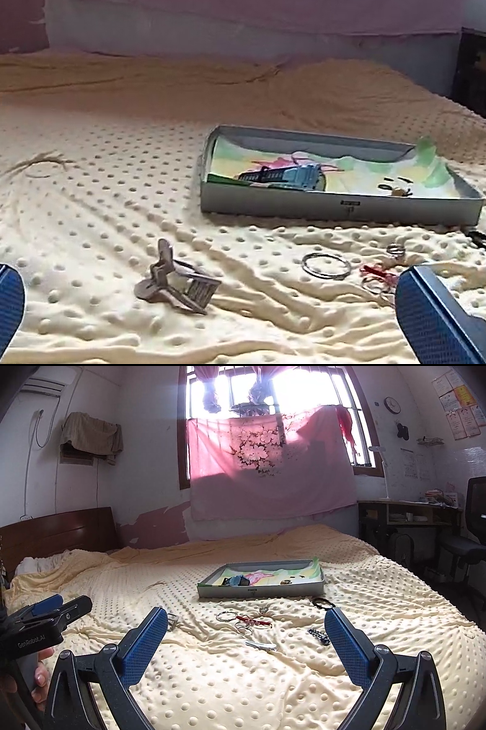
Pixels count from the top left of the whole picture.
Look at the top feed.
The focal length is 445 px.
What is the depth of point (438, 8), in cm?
130.6
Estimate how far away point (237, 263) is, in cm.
37.1
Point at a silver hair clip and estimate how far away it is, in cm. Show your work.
Position in the image: (178, 282)
Endpoints: (148, 267), (211, 299)
Apparent size = √((211 - 148)² + (299 - 267)²) = 71 px
Actual size ≈ 5.3 cm
Distance = focal length × actual size / apparent size = 445 × 5.3 / 71 = 33.2 cm
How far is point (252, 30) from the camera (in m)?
1.368
